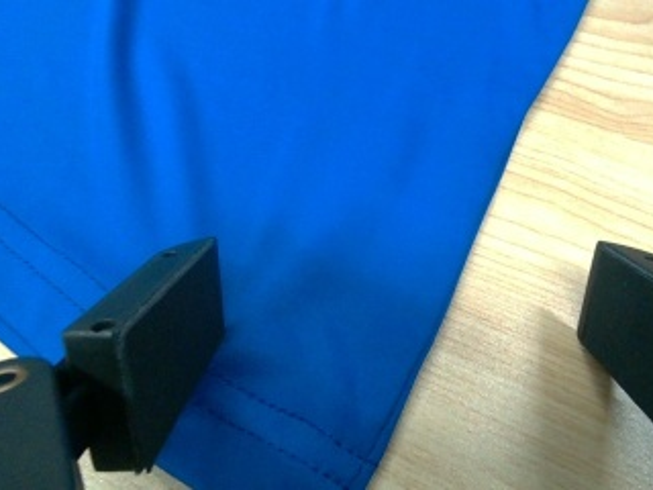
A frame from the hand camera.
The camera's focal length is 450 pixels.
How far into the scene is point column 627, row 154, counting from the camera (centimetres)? approximately 12.6 centimetres
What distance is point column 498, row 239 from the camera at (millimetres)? approximately 112 millimetres
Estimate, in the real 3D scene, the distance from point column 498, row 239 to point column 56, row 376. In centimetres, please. approximately 9.7 centimetres
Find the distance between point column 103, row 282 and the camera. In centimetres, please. approximately 11.5 centimetres
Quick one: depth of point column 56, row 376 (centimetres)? approximately 6.5 centimetres
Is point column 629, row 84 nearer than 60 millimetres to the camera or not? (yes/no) no
